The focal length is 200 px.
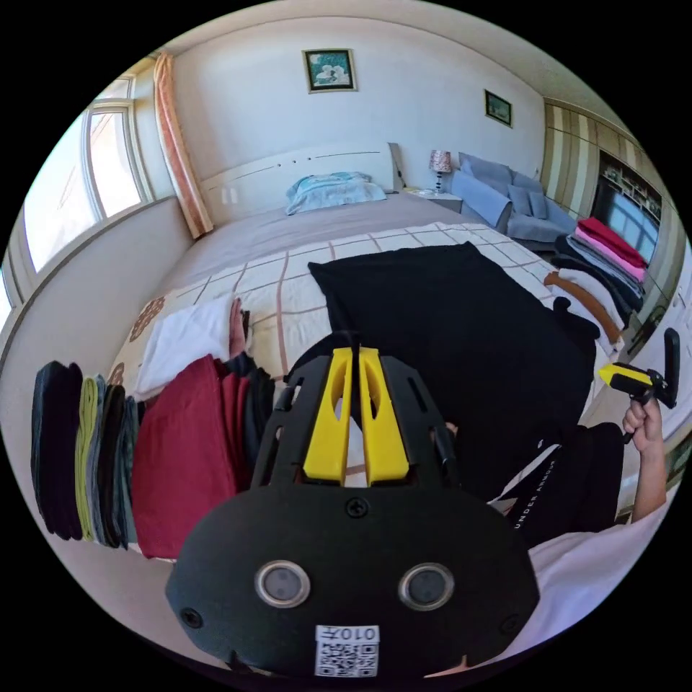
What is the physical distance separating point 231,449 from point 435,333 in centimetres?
44.5

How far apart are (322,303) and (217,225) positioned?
1.98m

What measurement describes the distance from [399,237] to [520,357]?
28.23 inches

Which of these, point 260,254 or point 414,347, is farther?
point 260,254

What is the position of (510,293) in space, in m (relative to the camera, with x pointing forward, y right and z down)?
(0.500, 0.517, -0.190)

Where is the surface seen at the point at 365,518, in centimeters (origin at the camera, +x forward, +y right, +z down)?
(4.4, 0.5, 4.5)

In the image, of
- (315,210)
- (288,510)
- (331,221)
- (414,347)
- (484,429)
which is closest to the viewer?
(288,510)

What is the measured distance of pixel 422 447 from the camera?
0.218 feet

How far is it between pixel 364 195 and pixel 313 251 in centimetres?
111.0

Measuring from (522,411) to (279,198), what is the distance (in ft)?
7.59

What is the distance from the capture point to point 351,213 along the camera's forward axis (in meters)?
1.17

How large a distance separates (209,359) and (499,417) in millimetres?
553

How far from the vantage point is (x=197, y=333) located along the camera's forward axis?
376 mm

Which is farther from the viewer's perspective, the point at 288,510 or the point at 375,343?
the point at 375,343

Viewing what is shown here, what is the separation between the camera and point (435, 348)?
1.336 ft

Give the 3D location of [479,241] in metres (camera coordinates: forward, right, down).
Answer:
(0.770, 0.642, -0.545)

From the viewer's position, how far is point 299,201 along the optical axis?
1.35 meters

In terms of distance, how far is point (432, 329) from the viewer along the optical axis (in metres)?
0.44

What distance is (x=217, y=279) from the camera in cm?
76.6

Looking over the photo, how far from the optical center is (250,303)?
0.59 meters

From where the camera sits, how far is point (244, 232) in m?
1.21

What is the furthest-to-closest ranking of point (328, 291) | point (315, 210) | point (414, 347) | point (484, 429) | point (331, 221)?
point (315, 210) > point (331, 221) > point (328, 291) > point (414, 347) > point (484, 429)

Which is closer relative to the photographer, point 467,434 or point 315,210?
point 467,434
